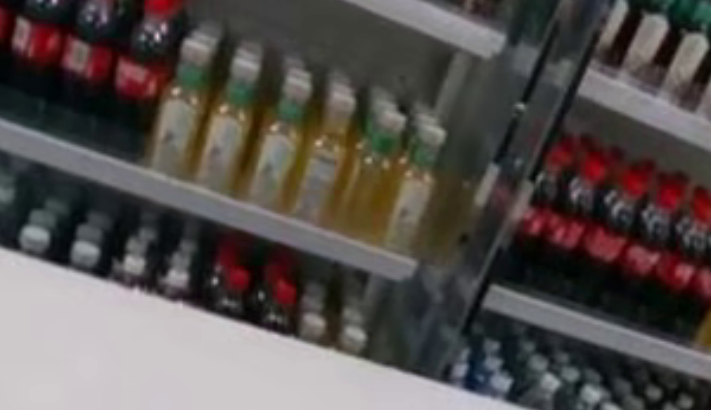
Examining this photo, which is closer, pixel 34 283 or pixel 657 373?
pixel 34 283

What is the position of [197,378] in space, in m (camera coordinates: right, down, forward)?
(-0.108, 0.119, 0.534)

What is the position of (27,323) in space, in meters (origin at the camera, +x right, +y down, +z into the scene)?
(-0.218, 0.079, 0.520)

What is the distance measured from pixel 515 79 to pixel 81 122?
0.608m

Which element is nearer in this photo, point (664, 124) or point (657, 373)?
point (664, 124)

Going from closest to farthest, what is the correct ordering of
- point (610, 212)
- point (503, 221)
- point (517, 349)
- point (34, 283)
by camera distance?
point (34, 283) < point (503, 221) < point (610, 212) < point (517, 349)

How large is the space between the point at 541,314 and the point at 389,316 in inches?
9.61

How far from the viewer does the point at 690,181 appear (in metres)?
1.550

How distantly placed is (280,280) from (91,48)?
433 millimetres

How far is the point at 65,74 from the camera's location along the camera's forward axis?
1091 mm

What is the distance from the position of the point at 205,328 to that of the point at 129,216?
30.94 inches

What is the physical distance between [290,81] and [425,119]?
224 millimetres

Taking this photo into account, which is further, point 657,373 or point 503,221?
point 657,373

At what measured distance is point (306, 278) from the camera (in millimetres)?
1374

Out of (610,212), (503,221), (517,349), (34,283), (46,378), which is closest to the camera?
(46,378)

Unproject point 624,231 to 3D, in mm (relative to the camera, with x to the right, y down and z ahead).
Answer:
(430, 43, 1238)

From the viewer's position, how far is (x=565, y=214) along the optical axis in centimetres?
122.1

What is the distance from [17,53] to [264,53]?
1.165ft

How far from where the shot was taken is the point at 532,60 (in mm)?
1046

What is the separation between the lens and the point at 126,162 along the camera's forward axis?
1.105 metres

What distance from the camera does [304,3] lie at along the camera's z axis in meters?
1.373

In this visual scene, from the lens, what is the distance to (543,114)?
104.6cm

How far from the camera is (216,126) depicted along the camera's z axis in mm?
1125
